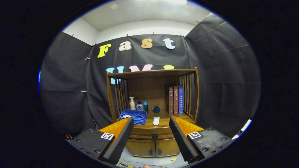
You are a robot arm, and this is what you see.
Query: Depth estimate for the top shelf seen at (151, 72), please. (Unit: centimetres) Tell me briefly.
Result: The top shelf seen at (151, 72) lies at roughly 44.7 cm from the camera.
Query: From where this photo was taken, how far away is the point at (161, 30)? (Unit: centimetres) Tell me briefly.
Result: The range from the camera to the point at (161, 30) is 115.2 cm.
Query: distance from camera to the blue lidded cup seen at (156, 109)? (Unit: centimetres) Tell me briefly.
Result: The distance from the camera to the blue lidded cup seen at (156, 109) is 64.3 cm.
